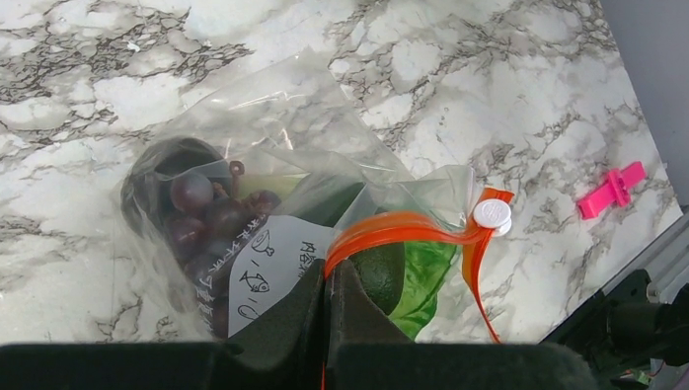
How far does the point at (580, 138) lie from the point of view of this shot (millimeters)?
about 556 mm
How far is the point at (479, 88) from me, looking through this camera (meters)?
about 0.485 m
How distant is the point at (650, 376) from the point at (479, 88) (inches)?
about 15.5 in
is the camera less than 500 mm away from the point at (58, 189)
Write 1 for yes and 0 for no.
1
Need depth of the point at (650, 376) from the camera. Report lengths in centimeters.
about 48.3 cm
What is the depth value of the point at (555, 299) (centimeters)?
about 47.8 cm
